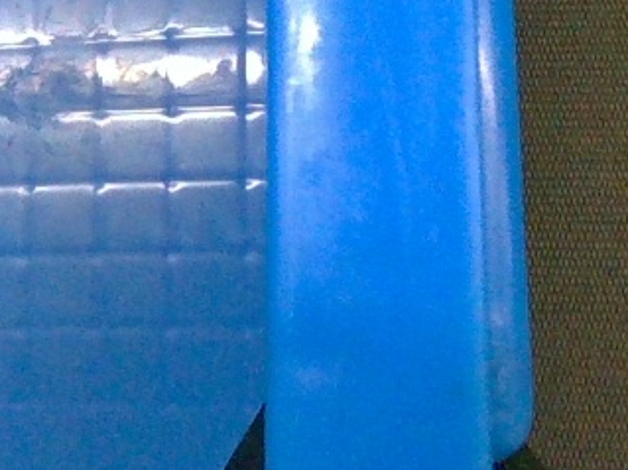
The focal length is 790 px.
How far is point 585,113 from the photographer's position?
229mm

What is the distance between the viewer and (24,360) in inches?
8.45

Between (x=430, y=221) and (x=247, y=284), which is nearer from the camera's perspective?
(x=430, y=221)

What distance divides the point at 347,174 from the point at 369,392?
18 mm

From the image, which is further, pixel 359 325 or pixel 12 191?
pixel 12 191

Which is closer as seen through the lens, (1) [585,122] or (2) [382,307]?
(2) [382,307]

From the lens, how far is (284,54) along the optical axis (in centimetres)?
6.5

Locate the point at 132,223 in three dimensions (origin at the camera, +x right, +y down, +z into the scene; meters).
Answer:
(-0.050, -0.003, 0.217)

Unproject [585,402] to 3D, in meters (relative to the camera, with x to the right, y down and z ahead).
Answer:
(0.075, 0.046, 0.219)

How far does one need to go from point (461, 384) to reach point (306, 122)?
0.080 ft

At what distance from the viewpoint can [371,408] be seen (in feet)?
0.206

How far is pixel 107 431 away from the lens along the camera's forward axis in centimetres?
21.2

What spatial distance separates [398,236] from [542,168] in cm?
17.6

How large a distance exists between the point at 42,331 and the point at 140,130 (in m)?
0.062

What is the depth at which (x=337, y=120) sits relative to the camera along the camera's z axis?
0.211 ft

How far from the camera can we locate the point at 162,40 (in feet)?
0.724

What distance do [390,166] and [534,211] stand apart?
172 millimetres

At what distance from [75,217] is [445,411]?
0.571 ft

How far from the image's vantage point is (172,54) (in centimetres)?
22.0

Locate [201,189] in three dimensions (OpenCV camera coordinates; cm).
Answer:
(-3.1, -1.3, 21.7)

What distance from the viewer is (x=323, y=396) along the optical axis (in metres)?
0.063
